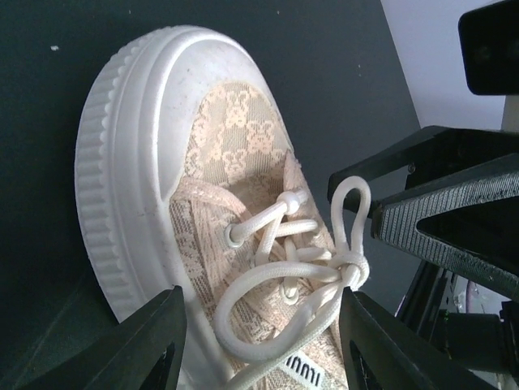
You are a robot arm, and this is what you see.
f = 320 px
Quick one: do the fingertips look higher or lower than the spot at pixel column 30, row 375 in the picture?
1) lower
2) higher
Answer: 2
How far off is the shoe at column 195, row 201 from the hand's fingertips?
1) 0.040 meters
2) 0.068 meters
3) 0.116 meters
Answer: 1
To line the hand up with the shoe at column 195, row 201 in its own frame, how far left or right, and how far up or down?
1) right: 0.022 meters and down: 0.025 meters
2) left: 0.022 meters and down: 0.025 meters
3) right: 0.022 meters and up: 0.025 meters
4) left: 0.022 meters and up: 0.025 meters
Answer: 4
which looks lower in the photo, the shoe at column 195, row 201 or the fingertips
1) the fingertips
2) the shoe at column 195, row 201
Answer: 1
